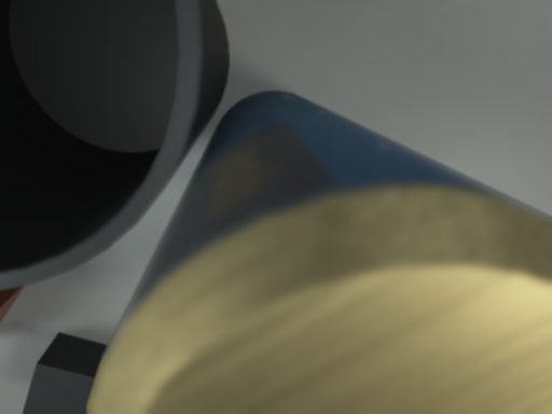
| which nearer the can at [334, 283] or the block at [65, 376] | the can |
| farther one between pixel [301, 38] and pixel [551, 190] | pixel [551, 190] |
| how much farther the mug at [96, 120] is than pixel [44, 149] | 2 centimetres |
